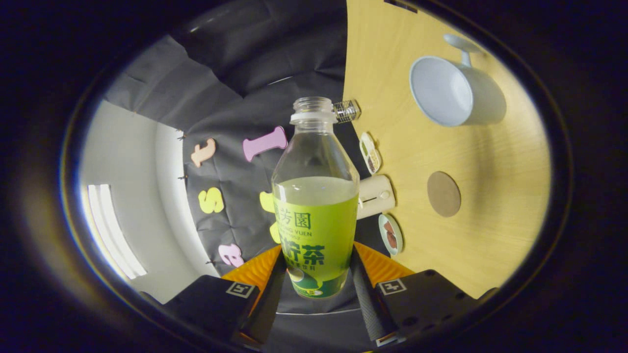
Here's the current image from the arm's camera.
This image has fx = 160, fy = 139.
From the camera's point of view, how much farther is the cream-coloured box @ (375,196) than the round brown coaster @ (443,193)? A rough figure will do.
about 21 cm
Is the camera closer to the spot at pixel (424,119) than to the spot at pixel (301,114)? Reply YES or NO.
NO
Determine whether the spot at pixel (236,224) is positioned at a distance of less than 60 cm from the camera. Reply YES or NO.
NO
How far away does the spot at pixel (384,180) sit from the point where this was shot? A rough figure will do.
about 48 cm
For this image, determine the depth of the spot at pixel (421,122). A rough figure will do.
about 28 cm
